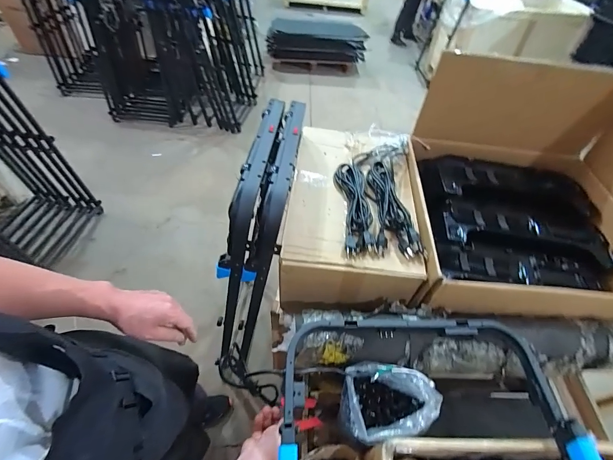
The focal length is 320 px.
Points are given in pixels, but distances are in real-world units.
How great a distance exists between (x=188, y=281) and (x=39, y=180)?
1.037 metres

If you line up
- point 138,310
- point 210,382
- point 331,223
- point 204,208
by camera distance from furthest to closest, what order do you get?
point 204,208, point 210,382, point 331,223, point 138,310

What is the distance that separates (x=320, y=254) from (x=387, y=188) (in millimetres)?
252

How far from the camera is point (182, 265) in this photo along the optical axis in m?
1.880

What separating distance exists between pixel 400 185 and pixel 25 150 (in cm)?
195.0

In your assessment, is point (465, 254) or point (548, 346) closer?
point (548, 346)

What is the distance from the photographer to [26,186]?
1.896 meters

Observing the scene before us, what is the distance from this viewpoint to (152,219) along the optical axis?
201.4cm

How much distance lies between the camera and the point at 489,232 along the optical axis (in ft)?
2.824

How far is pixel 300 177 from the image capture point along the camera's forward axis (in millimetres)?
897

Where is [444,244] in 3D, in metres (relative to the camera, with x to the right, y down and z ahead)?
(0.385, 0.040, 0.867)

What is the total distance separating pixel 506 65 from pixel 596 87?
0.228m

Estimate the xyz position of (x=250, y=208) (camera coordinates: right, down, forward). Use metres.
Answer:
(-0.121, -0.048, 0.695)

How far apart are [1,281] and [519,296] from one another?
2.969ft

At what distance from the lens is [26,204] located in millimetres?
1962

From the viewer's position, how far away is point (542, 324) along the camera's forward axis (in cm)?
70.5

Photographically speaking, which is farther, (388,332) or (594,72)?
(594,72)

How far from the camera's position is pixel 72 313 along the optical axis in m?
0.496

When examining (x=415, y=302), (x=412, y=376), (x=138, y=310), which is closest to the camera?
(x=138, y=310)

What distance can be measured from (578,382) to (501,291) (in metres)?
0.359

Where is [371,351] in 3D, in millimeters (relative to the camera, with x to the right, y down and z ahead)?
(138, 258, 670)

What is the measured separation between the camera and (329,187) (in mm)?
888
